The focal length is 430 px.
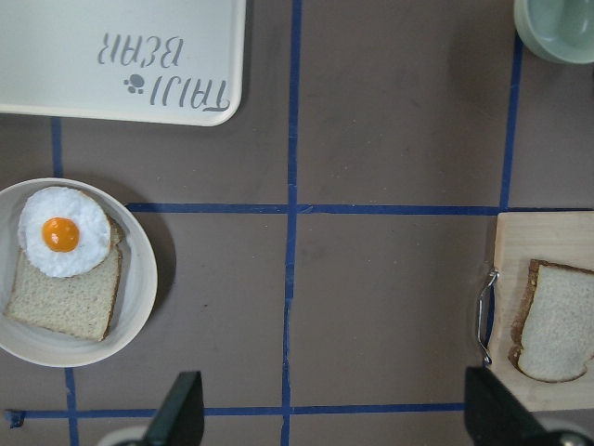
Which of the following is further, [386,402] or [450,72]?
[386,402]

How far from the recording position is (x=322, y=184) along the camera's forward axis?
1.537 ft

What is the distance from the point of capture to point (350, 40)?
17.59 inches

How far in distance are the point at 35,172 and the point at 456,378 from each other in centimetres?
52.4

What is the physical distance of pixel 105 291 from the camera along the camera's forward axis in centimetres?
45.2

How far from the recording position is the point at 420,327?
50.1 cm

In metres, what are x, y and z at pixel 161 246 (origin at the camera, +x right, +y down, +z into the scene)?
(-0.149, 0.026, 0.470)

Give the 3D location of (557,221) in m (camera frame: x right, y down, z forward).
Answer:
(0.286, -0.002, 0.477)

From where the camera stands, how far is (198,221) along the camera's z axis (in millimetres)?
467

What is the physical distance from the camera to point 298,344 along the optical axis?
1.626ft

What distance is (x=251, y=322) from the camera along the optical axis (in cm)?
48.9

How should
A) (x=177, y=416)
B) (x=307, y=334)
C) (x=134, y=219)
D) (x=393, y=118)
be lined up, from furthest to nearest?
(x=307, y=334), (x=393, y=118), (x=134, y=219), (x=177, y=416)

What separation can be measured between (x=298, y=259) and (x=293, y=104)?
16.7 centimetres

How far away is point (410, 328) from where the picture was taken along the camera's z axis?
0.501 metres

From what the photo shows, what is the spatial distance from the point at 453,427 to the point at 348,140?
1.208 feet

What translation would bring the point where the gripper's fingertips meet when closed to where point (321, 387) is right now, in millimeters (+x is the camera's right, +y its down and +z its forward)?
(15, 135, 345)

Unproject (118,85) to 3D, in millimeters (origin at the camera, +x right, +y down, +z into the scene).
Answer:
(-184, -140, 439)

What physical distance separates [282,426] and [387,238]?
25.5cm

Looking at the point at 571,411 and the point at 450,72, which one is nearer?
the point at 450,72

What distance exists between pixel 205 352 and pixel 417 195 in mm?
296

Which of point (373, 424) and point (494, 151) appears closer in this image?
point (494, 151)

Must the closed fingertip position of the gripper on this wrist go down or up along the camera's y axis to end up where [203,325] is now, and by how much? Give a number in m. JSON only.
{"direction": "down", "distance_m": 0.058}

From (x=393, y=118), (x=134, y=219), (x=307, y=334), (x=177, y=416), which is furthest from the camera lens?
(x=307, y=334)

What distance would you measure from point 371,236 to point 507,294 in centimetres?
16.8

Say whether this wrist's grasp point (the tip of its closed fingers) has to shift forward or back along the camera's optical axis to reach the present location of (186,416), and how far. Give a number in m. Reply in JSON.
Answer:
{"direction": "back", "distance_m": 0.035}

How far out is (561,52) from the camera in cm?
43.0

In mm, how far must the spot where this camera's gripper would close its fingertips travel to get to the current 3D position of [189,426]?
54
